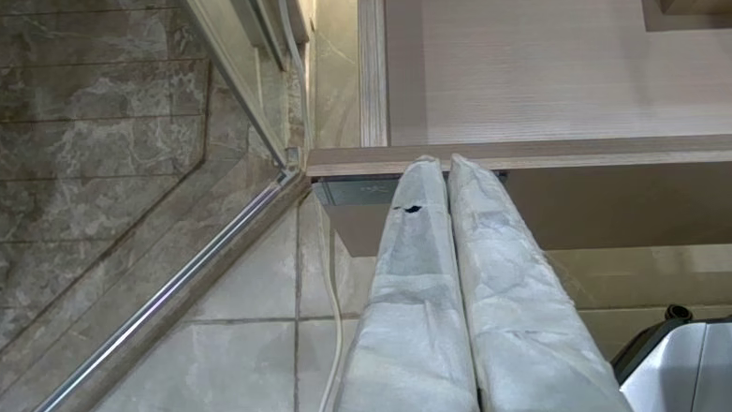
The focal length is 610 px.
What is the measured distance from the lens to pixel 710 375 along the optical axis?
469mm

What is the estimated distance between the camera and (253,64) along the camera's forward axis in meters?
0.66

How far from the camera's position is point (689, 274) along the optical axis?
0.73 meters

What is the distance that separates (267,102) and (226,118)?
0.10 metres

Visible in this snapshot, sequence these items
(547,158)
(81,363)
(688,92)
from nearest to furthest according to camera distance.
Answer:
(547,158)
(688,92)
(81,363)

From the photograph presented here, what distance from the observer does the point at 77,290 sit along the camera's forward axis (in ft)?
2.42

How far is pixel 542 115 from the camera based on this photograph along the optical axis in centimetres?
51.6

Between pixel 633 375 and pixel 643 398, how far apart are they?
0.02 metres

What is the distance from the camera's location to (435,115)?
52.2 centimetres

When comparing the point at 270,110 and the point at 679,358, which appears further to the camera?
the point at 270,110

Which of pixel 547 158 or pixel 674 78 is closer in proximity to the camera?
pixel 547 158

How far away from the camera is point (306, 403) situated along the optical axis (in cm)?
71.4

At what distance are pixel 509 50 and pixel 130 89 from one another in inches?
20.59

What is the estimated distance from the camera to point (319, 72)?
0.83 meters

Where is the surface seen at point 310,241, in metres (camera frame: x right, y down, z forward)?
(-0.070, 0.044, 0.770)

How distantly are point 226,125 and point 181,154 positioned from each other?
69 mm

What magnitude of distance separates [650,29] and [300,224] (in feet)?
1.49

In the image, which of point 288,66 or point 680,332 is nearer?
point 680,332

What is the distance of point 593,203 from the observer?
1.129 feet

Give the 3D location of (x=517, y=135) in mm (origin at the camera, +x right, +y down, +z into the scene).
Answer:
(129, -60, 513)

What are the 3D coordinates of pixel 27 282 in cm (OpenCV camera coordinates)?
(-40.6, 9.2, 74.2)

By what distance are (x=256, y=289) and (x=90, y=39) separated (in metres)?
0.42

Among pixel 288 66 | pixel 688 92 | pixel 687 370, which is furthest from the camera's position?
pixel 288 66
